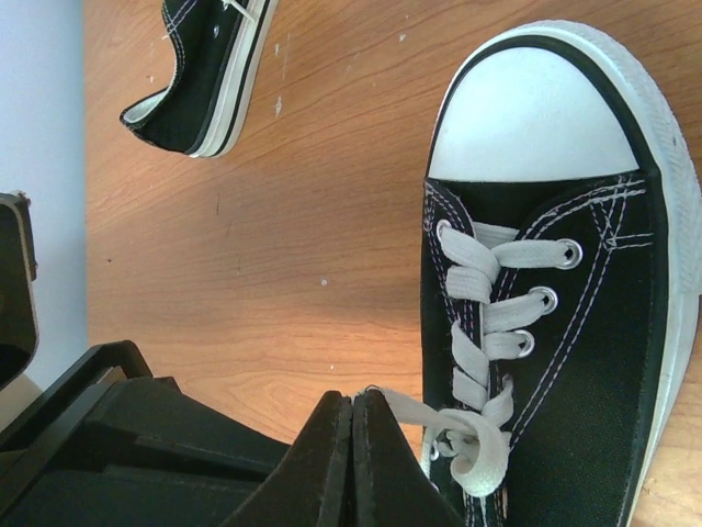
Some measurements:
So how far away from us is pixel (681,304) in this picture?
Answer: 4.9 inches
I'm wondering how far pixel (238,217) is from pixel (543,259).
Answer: 9.2 inches
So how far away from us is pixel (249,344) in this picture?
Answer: 12.1 inches
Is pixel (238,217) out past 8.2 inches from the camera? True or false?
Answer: true
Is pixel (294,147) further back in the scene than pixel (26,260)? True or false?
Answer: true
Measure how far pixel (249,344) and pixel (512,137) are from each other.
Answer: 9.1 inches
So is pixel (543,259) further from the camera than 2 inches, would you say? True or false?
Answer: true
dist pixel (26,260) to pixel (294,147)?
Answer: 7.6 inches
